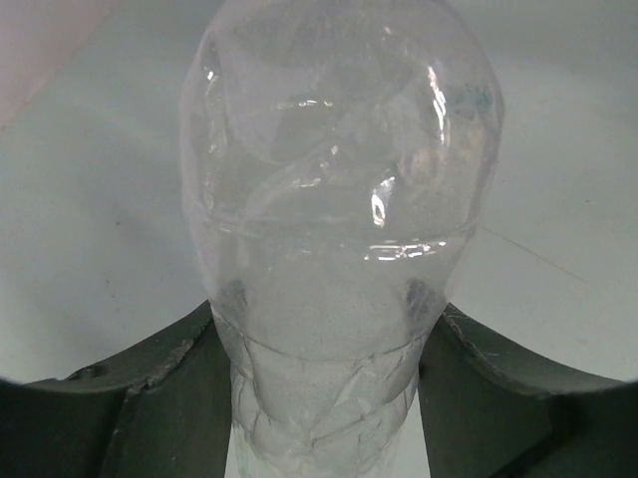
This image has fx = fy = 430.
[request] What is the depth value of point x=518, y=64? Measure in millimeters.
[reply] 345 millimeters
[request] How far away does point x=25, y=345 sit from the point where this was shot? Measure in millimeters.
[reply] 385 millimeters
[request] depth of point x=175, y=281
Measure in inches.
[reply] 14 inches
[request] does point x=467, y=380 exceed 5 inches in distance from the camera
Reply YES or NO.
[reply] NO
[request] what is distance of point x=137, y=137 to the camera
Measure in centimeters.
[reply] 45 centimeters
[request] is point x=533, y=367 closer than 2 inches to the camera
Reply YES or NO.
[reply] NO
